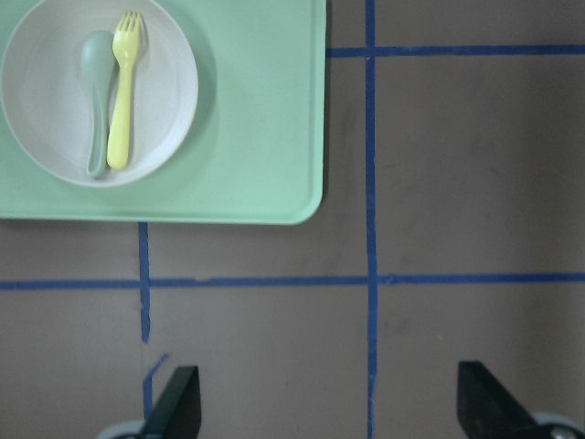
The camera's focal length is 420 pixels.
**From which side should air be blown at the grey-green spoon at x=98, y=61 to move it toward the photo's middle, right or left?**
left

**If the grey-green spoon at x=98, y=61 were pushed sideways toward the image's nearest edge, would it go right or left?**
left

